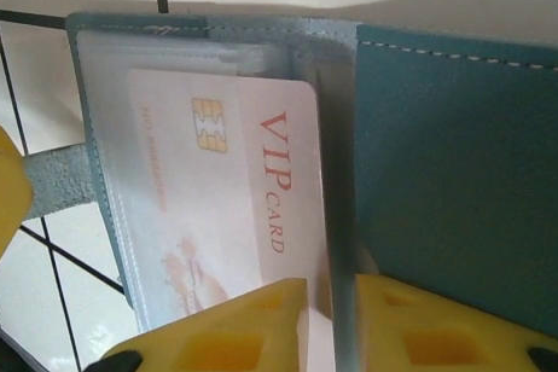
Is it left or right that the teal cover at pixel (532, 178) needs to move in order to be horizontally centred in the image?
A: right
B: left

B

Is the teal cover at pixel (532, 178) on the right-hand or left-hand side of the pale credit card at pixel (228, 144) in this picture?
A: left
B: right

B

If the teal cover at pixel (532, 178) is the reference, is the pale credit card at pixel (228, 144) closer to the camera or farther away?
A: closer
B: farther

B

